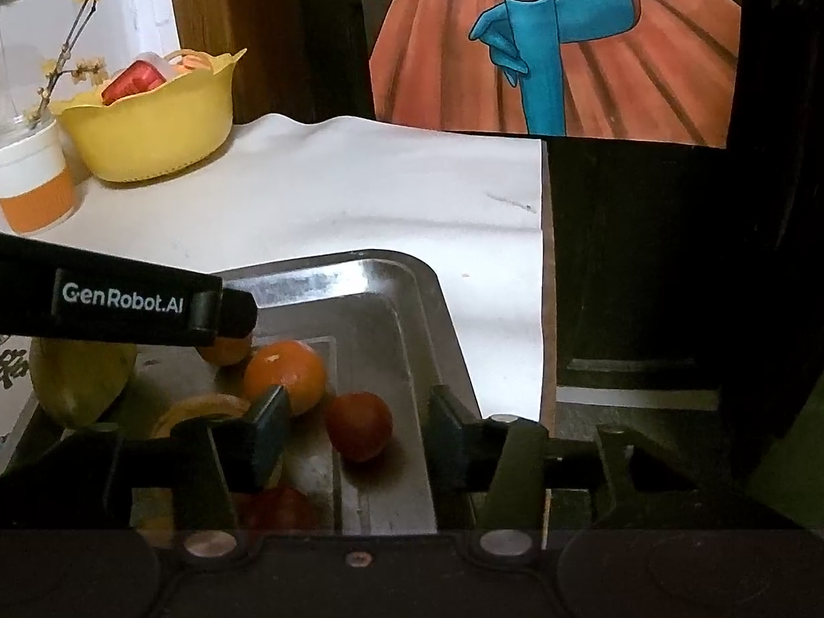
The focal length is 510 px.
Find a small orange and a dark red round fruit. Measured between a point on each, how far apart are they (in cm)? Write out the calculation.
Small orange: at (295, 367), depth ≈ 18.9 cm
Dark red round fruit: at (359, 422), depth ≈ 16.6 cm
Difference across the image ≈ 2.9 cm
Depth difference = 18.9 − 16.6 = 2.3 cm
Distance = √(difference across the image² + depth difference²) = √(2.9² + 2.3²) = 3.7 cm
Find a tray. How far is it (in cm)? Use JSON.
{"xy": [373, 316], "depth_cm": 24.4}
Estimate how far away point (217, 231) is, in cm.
36.6
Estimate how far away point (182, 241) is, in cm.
35.7
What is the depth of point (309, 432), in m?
0.190
